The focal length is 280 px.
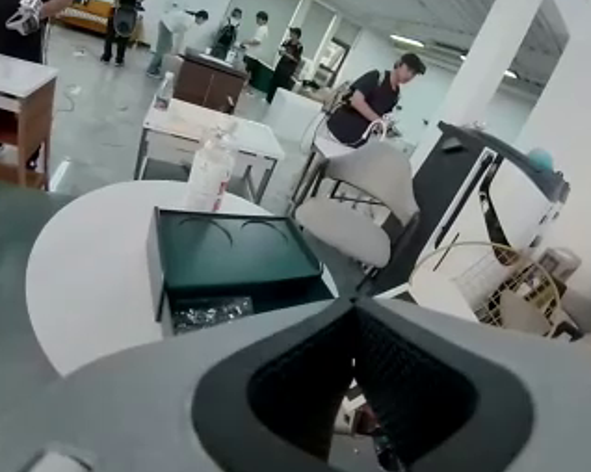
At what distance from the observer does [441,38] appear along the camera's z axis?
129.49 inches

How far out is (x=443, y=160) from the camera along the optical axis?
1319mm

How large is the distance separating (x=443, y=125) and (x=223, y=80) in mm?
2709

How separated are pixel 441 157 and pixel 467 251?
53.1 centimetres

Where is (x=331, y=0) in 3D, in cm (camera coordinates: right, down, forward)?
(44.7, -388.8, 360.3)

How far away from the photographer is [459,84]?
63.44 inches

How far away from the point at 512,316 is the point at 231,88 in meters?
3.482

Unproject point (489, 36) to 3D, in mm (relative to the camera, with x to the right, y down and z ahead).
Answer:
(1376, -1394, 1351)

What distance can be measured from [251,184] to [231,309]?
58.12 inches

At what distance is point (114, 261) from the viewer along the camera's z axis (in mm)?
416

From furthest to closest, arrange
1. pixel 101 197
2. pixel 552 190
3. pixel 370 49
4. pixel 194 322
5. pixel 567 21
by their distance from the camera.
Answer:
1. pixel 370 49
2. pixel 567 21
3. pixel 552 190
4. pixel 101 197
5. pixel 194 322

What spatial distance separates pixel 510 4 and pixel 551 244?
1.862 meters

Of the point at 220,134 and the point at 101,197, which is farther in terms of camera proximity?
the point at 101,197

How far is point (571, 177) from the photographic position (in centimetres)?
142.6

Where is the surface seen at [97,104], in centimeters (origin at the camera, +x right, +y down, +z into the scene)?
(-216.5, -122.5, 255.9)

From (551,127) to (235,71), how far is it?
337.2 cm

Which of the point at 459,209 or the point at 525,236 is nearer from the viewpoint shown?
the point at 525,236

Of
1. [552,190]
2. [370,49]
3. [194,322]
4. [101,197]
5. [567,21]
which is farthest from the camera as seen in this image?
[370,49]

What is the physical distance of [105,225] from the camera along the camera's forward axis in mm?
454

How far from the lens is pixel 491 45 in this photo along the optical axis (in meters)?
1.349

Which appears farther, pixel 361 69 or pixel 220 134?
pixel 361 69

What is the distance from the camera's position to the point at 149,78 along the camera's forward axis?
3.618 meters

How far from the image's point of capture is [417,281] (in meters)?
1.036
